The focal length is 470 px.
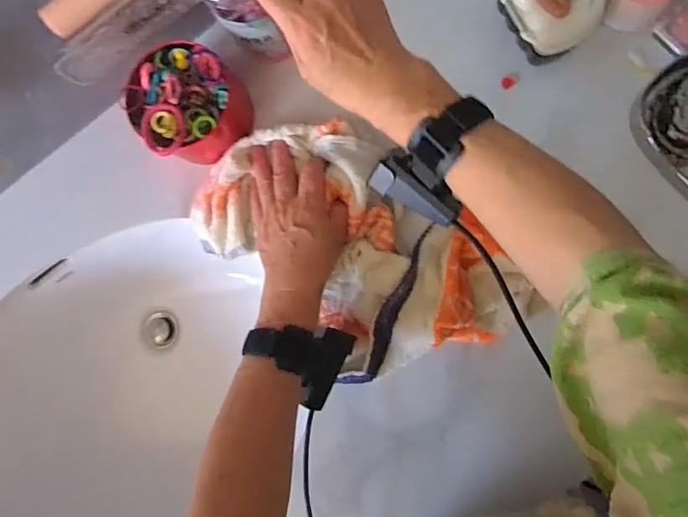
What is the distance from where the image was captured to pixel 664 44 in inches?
16.97

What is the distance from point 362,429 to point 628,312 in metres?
0.293

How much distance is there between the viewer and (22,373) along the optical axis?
545mm

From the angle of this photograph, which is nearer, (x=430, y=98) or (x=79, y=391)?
(x=430, y=98)

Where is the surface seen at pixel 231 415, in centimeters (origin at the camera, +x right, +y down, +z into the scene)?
(-8.3, 11.4, 34.7)

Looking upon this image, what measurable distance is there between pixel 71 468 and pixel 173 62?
497 mm

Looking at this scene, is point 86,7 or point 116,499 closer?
point 86,7

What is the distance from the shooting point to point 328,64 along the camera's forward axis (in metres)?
0.326

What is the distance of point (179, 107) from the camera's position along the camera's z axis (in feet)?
1.421

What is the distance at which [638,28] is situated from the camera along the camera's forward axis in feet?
1.364

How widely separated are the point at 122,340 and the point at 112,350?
0.058 ft

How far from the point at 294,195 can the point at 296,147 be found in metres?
0.054

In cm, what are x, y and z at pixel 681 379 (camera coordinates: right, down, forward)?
(15.5, 5.5, 21.7)

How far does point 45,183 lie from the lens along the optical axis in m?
0.596

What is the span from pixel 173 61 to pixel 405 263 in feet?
0.931

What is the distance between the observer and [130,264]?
2.089 feet

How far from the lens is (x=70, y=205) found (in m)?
0.628

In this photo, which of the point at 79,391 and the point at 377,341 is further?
the point at 79,391

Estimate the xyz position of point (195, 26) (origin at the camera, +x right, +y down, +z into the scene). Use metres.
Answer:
(-0.152, -0.237, 0.485)

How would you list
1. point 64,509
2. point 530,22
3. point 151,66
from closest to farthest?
point 530,22 < point 151,66 < point 64,509

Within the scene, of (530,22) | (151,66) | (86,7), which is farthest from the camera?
(151,66)

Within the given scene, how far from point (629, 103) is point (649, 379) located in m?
0.304

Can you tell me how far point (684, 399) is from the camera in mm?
211
